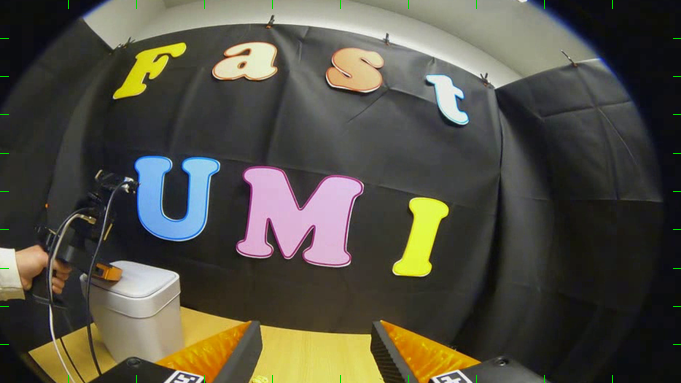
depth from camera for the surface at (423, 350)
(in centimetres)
8.7
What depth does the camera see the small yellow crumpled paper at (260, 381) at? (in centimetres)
36.9
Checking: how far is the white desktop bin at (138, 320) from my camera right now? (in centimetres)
23.1
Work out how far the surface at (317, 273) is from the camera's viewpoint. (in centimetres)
66.0
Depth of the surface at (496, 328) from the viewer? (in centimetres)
62.6
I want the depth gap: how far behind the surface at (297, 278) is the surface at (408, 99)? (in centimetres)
10.4
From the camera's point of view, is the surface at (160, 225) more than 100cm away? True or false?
False
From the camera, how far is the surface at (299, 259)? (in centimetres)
64.8
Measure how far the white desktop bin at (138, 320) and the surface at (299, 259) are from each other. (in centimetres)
47.8
